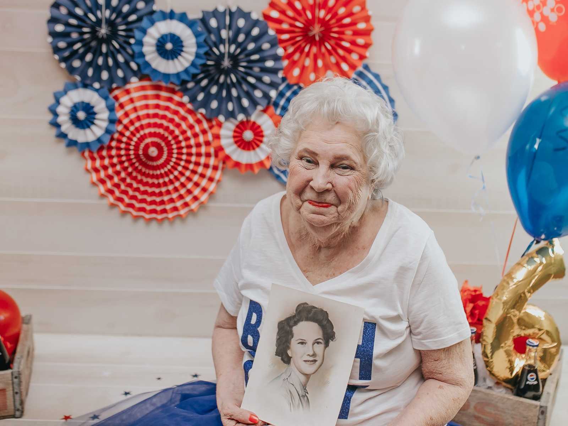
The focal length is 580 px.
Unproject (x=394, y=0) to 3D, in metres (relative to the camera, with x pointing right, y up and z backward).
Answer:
(0.41, 0.80, -2.17)

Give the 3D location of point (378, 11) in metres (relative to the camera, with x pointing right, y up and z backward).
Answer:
(0.36, 0.76, -2.17)

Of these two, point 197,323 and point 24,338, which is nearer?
point 24,338

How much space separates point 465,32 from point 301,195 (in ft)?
2.34

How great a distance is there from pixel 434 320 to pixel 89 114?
152 cm

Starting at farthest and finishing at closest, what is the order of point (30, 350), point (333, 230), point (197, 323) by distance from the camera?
point (197, 323) > point (30, 350) > point (333, 230)

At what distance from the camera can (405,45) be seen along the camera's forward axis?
1.67 meters

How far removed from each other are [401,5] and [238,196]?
956 mm

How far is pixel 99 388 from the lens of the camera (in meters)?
2.00

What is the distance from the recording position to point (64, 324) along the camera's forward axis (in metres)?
2.37

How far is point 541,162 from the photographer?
1556 millimetres

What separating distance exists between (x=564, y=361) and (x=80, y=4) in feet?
7.60

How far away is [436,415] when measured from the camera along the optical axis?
122 cm

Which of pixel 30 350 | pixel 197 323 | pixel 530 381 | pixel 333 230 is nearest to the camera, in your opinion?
pixel 333 230

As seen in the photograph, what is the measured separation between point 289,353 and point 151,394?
0.52 m

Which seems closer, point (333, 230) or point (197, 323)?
point (333, 230)

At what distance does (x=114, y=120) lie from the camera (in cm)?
216

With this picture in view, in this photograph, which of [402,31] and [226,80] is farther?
[226,80]

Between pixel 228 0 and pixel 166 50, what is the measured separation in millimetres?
301

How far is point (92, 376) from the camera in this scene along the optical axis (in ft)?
6.85

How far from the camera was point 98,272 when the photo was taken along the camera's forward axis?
2334 mm

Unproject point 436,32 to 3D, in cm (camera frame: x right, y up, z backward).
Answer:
(42, 50, -159)

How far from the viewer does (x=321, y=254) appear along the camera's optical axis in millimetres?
1330
